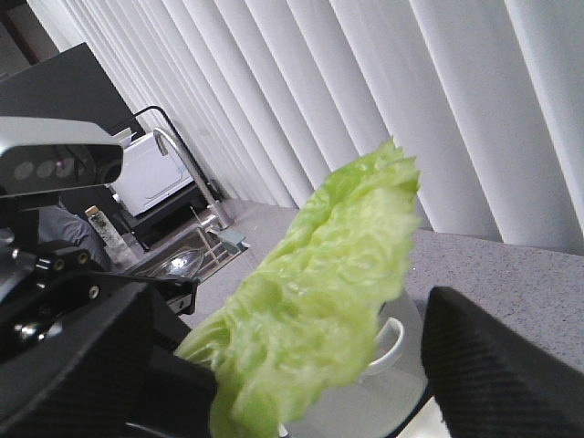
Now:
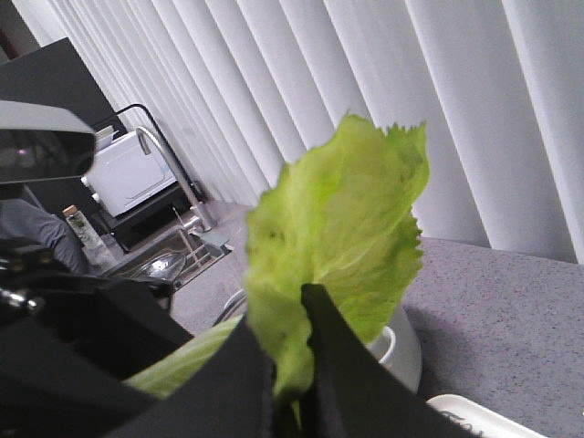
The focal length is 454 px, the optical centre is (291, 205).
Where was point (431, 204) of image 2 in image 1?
[442, 200]
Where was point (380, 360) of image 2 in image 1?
[388, 353]
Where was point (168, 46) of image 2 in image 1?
[181, 50]
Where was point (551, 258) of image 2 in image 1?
[563, 252]
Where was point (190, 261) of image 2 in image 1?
[208, 258]
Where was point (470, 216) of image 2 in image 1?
[481, 211]
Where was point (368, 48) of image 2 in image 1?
[375, 47]
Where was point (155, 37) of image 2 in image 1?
[169, 41]
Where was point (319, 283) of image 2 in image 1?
moved
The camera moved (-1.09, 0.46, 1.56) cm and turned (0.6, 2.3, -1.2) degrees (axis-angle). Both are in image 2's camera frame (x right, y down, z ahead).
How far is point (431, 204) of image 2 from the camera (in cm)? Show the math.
In image 1: (442, 200)
Lens distortion: small
With the camera's turn undone = (442, 200) rotated by (-0.6, -2.3, 1.2) degrees = (422, 208)
Shift in x = 422 - 431 = -9 px, too small to triangulate
Depth by eye ≈ 77.2 cm
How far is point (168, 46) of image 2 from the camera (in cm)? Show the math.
In image 1: (181, 50)
Lens distortion: small
With the camera's turn undone = (181, 50) rotated by (-0.6, -2.3, 1.2) degrees = (165, 51)
Shift in y = 51 - 46 = 5 px, too small to triangulate
Depth by eye ≈ 116.4 cm
